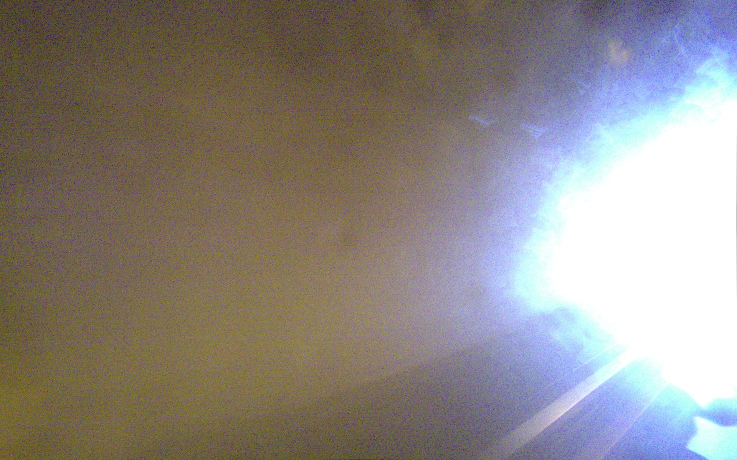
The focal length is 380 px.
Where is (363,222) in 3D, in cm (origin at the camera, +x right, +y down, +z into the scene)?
(0, -3, 346)

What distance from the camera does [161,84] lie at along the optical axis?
2.39m

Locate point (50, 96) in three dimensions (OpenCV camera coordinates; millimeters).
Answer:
(-1676, -668, 2040)

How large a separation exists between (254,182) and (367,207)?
3.61ft

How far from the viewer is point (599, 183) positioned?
24.0 ft

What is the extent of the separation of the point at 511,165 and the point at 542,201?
1058mm

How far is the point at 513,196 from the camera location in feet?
16.9

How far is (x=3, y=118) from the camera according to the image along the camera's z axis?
192 cm

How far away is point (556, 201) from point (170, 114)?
5.77 meters

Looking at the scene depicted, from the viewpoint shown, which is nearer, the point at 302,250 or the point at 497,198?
the point at 302,250

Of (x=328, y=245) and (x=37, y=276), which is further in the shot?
(x=328, y=245)

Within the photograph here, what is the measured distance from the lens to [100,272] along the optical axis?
7.04 ft

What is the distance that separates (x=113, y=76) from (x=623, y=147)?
901cm

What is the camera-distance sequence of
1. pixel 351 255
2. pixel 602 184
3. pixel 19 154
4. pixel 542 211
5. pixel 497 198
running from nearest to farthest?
1. pixel 19 154
2. pixel 351 255
3. pixel 497 198
4. pixel 542 211
5. pixel 602 184

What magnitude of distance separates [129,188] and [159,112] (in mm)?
495

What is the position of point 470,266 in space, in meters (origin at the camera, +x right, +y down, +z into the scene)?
(1.24, 0.46, 4.44)

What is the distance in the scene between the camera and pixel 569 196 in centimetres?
642

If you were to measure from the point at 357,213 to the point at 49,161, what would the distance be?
2138 mm

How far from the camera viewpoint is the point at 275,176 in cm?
292

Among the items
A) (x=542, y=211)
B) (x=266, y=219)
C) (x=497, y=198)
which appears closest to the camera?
(x=266, y=219)

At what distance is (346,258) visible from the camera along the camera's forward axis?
3269 mm

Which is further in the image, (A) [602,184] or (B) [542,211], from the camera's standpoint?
(A) [602,184]

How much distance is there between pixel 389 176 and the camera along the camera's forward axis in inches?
145
